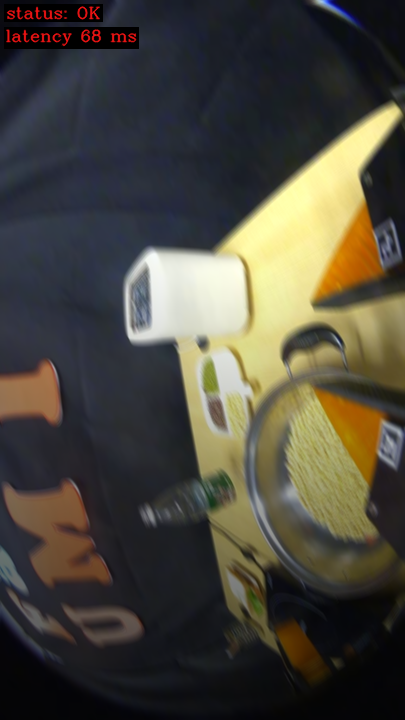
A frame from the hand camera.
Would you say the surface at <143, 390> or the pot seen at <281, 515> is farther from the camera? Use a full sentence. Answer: In terms of distance to the camera, between the surface at <143, 390> and the pot seen at <281, 515> the larger belongs to the surface at <143, 390>.
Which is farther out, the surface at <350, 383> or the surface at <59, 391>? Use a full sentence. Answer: In this photo, of the surface at <350, 383> and the surface at <59, 391>, the more distant one is the surface at <59, 391>.
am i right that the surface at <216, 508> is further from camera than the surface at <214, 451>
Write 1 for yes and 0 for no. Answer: 0
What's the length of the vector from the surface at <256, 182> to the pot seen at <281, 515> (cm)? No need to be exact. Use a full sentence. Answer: Going straight from the surface at <256, 182> to the pot seen at <281, 515> covers 84 cm.
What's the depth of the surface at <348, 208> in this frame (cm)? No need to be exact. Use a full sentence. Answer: The image puts the surface at <348, 208> at a depth of 18 cm.
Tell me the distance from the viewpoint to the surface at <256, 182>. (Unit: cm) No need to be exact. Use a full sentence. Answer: The surface at <256, 182> lies at roughly 63 cm from the camera.
